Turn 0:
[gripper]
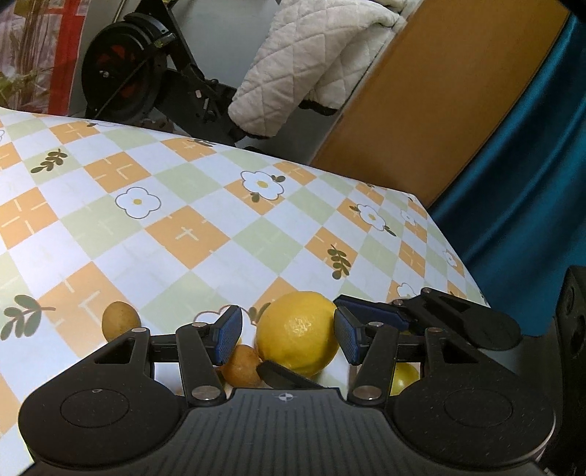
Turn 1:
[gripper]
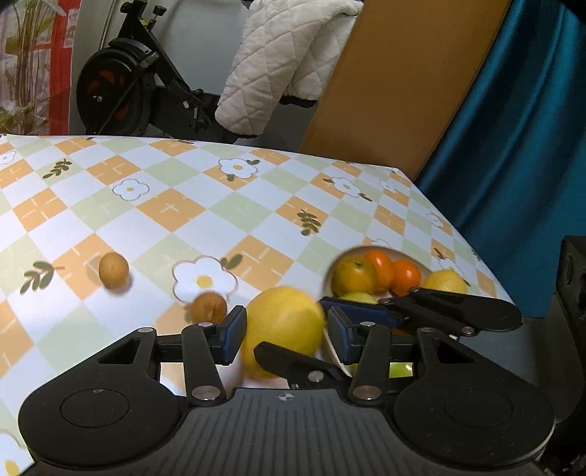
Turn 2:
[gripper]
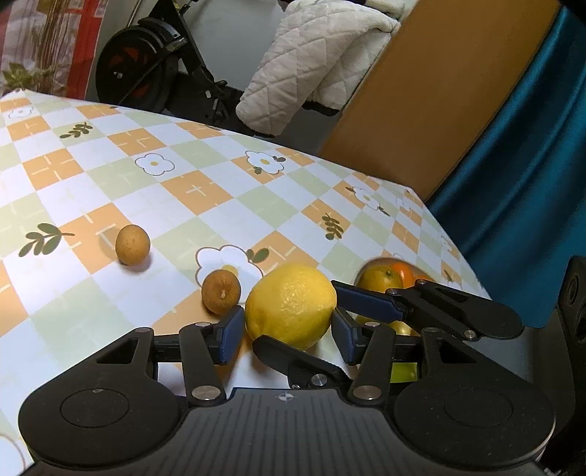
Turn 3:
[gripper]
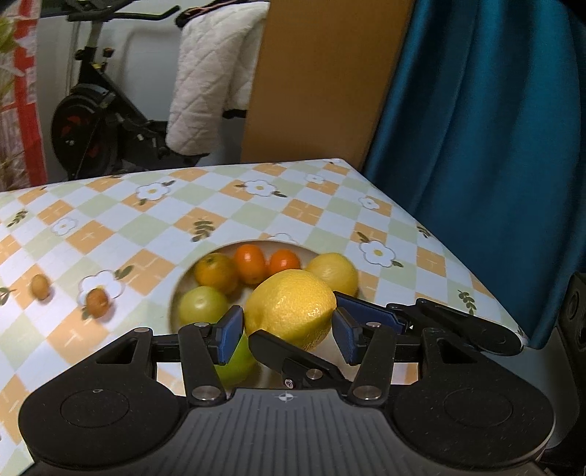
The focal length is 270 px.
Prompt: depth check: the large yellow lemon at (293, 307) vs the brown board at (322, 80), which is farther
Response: The brown board.

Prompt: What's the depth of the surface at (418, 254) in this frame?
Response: 0.399 meters.

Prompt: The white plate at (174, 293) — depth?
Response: 0.235 meters.

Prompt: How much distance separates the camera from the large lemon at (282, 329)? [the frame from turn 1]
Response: 0.141 meters.

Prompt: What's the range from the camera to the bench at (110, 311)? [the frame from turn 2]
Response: 0.143 meters.

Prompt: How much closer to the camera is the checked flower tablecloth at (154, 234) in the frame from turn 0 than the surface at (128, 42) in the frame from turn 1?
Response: 0.492 meters.

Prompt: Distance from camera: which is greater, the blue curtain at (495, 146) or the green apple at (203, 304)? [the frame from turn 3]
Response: The blue curtain.

